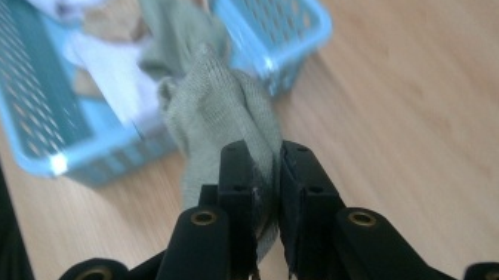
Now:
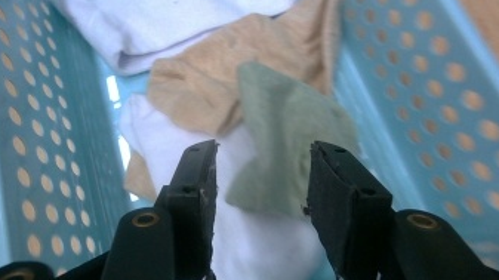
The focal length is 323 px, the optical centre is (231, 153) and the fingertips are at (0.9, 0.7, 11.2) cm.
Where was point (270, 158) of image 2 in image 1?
[164, 48]
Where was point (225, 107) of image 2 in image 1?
[134, 23]
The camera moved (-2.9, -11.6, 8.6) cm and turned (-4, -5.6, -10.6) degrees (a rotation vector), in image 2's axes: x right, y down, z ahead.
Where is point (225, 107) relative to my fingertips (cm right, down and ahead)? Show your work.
In image 1: (134, 23)
Lens distortion: small
Without the rotation = (134, 23) rotated by (4, 5.6, 10.6) degrees = (192, -14)
Shift in y = -14 - 107 = -121 px
Pixels from centre = -14 - 153 = -167 px
Depth = (focal length * move down - pixels from centre * move ahead) / shift = (323 * (-11.6) - (-167) * 8.6) / (-121) = (-3746.8 - (-1436.2)) / (-121) = -2310.6 / (-121) = 19.1 cm
Right of the camera = (x - centre x) * depth / focal length = (225 - 231) * 19.1 / 323 = -0.4 cm
Down from the camera = (y - centre y) * depth / focal length = (107 - 153) * 19.1 / 323 = -2.7 cm
Offset = (right, down, depth) - fingertips = (-0.4, -2.7, 19.1) - (0.9, 0.7, 11.2) = (-1.3, -3.4, 7.9) cm
Between the fingers? no
